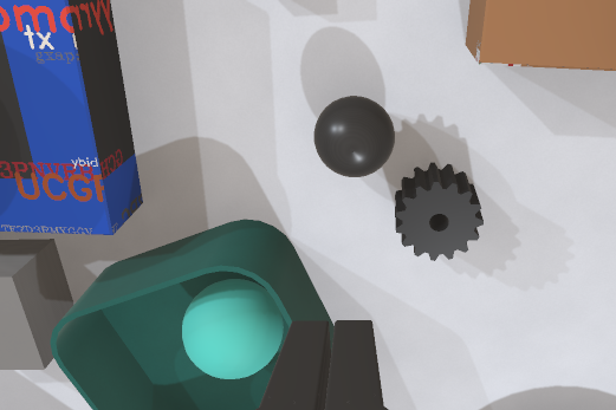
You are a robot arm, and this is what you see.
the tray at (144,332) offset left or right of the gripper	4 in left
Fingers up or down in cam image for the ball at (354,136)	up
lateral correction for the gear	right
